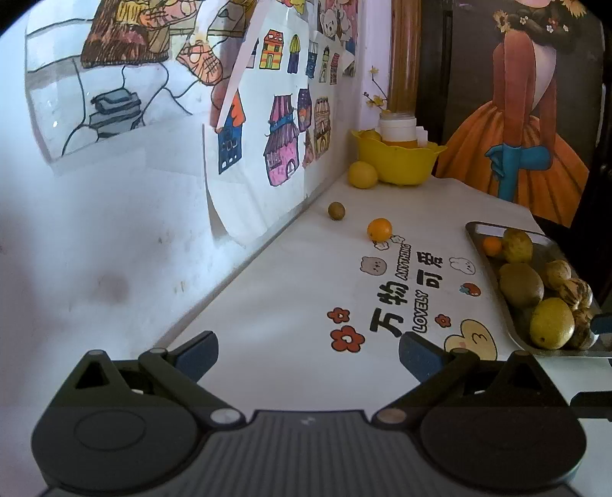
The distance from the camera to the spot at (295, 324) is 26 cm.
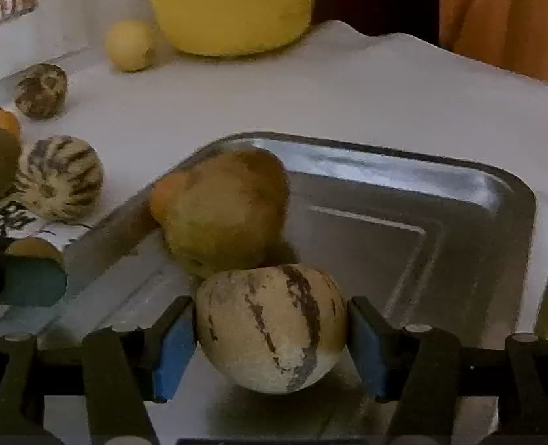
The distance from the camera to the spot at (63, 89) is 40 cm.
